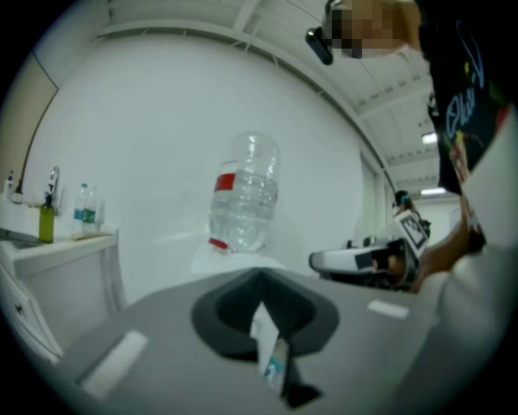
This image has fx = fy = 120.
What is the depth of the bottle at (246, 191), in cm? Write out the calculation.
Actual size ~ 21.3 cm
Edge pixels: (216, 185), (276, 198)
Size in pixels = sqrt((276 - 216)**2 + (198 - 185)**2) = 61 px
Distance = focal length * actual size / size in pixels = 120 * 21.3 / 61 = 41.9 cm
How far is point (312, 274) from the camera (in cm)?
87.8
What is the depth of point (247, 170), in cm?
39.5
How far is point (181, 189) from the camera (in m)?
0.541
